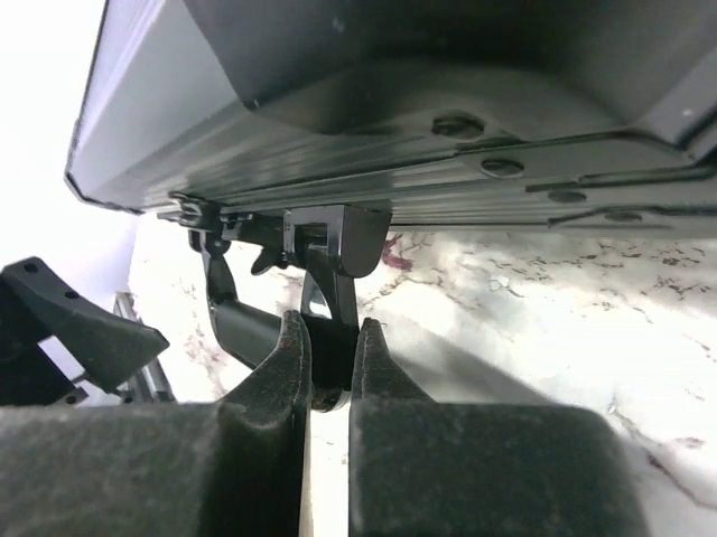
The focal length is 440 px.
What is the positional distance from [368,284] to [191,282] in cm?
25.8

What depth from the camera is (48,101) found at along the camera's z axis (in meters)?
0.541

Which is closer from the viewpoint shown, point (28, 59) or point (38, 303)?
point (38, 303)

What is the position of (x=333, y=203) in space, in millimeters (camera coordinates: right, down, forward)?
(-8, -18, 117)

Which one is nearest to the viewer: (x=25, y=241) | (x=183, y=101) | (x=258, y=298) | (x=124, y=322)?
(x=183, y=101)

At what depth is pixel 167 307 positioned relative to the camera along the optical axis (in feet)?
1.486

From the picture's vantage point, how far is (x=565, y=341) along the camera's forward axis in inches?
4.96

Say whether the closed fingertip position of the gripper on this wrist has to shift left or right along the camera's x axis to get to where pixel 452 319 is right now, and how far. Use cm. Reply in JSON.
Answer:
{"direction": "right", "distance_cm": 3.8}

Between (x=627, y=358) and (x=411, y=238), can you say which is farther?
(x=411, y=238)

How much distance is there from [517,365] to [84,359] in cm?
26.2

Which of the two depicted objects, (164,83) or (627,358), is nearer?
(164,83)

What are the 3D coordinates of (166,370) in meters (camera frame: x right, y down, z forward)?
(-0.194, 0.098, 0.432)

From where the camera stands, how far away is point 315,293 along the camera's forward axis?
0.453 ft

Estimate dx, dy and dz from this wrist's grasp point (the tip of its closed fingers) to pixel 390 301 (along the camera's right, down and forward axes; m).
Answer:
(0.018, -0.007, 0.037)

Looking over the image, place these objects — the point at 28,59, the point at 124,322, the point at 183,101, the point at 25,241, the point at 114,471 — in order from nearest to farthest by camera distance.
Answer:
the point at 114,471, the point at 183,101, the point at 124,322, the point at 28,59, the point at 25,241

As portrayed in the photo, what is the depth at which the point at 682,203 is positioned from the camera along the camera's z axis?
6.5 centimetres

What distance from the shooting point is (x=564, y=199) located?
0.247 feet

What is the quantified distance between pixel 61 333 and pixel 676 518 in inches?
12.28

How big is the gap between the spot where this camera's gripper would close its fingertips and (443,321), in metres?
0.038

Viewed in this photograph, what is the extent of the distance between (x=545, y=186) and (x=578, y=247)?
0.065 metres

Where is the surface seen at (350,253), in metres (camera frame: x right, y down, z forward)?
(-0.003, -0.005, 0.121)

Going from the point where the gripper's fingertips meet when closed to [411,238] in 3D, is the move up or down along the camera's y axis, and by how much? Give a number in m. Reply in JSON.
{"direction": "up", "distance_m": 0.033}

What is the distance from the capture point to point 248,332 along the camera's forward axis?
185 mm

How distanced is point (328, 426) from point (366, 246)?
12.1cm

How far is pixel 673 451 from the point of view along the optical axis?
10.3 cm

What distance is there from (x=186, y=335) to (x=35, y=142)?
36.9cm

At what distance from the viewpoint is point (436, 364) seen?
163 millimetres
